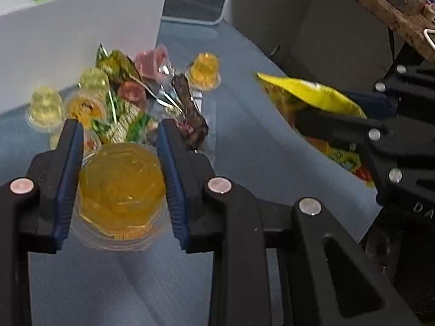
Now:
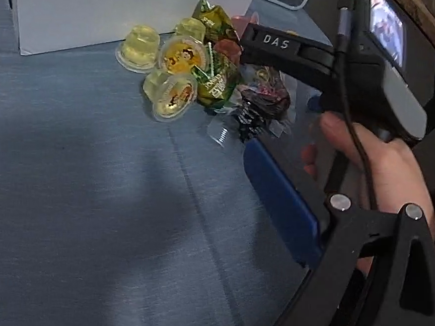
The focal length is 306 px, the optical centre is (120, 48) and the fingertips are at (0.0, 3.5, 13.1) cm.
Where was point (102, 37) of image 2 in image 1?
[12, 104]
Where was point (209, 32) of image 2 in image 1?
[111, 78]
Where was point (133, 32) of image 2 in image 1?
[34, 97]
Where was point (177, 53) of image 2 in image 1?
[77, 108]
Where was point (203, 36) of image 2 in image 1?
[108, 83]
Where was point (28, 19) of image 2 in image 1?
out of view
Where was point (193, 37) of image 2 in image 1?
[94, 88]
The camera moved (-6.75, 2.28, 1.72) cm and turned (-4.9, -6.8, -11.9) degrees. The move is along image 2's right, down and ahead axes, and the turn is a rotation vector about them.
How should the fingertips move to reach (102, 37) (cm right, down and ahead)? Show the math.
Same point in image 1: (12, 104)
Lens distortion: too large to triangulate
Depth: about 30.3 cm
Right of the camera = (x - centre x) * depth / focal length = (102 - 120) * 30.3 / 306 = -1.8 cm
Down from the camera = (y - centre y) * depth / focal length = (37 - 48) * 30.3 / 306 = -1.1 cm
Offset = (right, down, depth) - fingertips = (-1.8, -1.1, 30.3) - (0.0, 3.5, 13.1) = (-1.8, -4.6, 17.2) cm
Would closing now pinch that exact spot? no
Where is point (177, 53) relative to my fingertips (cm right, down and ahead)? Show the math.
Same point in image 1: (77, 108)
Lens distortion: small
Without the rotation = (77, 108) rotated by (4.9, 6.8, 11.9) degrees = (105, 75)
Disparity in x = 105 - 177 = -72 px
Pixels from centre = 105 - 120 = -15 px
Depth = (focal length * move right - pixels from centre * move ahead) / disparity = (306 * (-6.75) - (-15) * 1.72) / (-72) = (-2065.5 - (-25.8)) / (-72) = -2039.7 / (-72) = 28.3 cm
Right of the camera = (x - centre x) * depth / focal length = (177 - 120) * 28.3 / 306 = 5.3 cm
Down from the camera = (y - centre y) * depth / focal length = (53 - 48) * 28.3 / 306 = 0.5 cm
Offset = (right, down, depth) - fingertips = (5.3, 0.5, 28.3) - (0.0, 3.5, 13.1) = (5.3, -3.0, 15.2) cm
Would closing now pinch that exact spot? no
